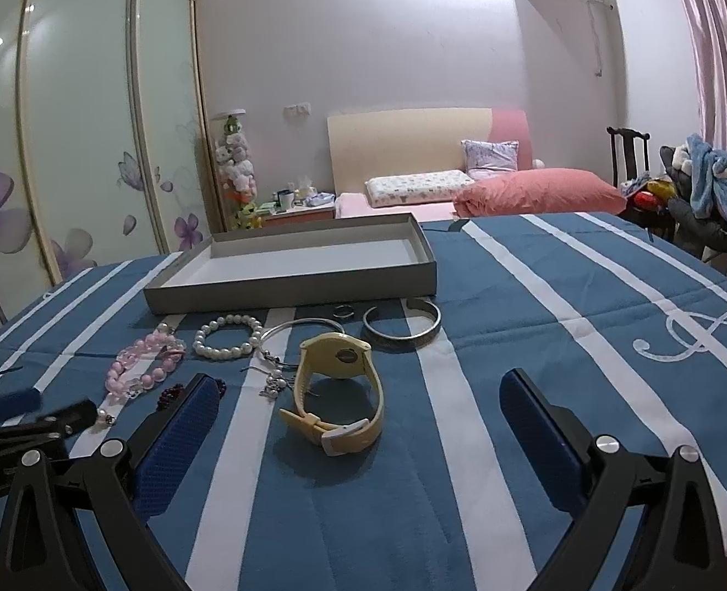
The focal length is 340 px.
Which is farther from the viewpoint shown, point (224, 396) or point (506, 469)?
point (224, 396)

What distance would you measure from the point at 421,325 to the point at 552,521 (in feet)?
0.629

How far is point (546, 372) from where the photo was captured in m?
0.208

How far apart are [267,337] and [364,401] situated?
4.71 inches

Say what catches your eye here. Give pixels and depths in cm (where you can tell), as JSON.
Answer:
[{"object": "white pearl bracelet", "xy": [229, 337]}, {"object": "bed", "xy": [471, 184]}, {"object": "cloth-covered table", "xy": [581, 338], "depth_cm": 23.2}, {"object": "wide silver cuff", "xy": [402, 327], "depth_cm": 28.4}, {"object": "yellow watch", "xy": [339, 393], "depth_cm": 22.0}, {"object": "pink bead bracelet", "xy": [143, 366]}]

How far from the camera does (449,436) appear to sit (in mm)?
177

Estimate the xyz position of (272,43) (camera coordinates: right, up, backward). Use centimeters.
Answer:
(-63.2, 173.6, -182.1)

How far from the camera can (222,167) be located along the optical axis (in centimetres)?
200.3

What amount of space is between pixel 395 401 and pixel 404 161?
87.16 inches

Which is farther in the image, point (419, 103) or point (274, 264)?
point (419, 103)

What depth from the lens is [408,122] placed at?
2.077m

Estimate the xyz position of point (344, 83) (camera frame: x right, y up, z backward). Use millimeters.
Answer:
(-126, 1441, -1994)

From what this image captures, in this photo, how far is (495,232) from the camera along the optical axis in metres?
0.482

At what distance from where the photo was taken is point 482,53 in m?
1.900

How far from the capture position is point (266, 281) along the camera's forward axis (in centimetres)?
31.9

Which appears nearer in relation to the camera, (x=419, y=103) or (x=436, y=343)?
(x=436, y=343)

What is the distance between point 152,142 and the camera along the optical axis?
1.385m

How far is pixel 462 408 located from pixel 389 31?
98.50 inches
